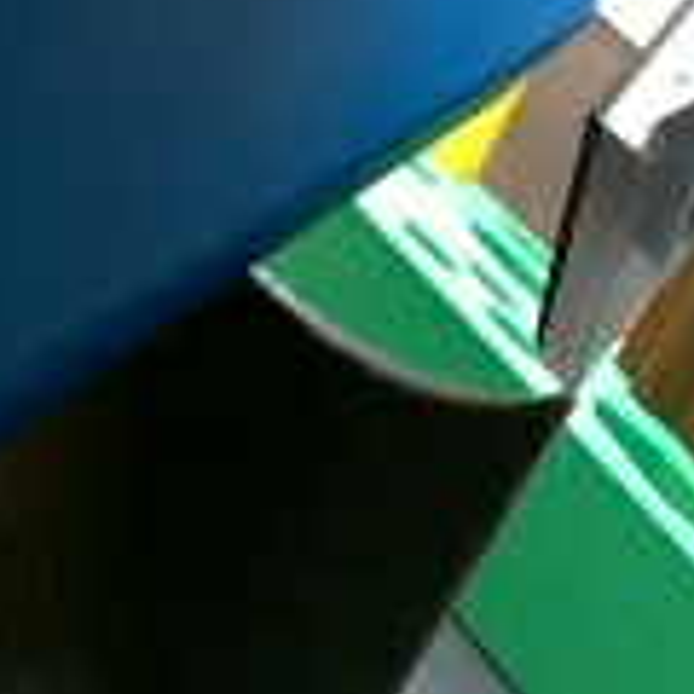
Of the point at (673, 442) and the point at (367, 8), the lower depth value goes to the point at (367, 8).
Seen from the camera, the point at (49, 280) lies at a depth of 78 mm.
When the point at (390, 101) and the point at (639, 546) are compared by distance to the camera, the closer is the point at (390, 101).
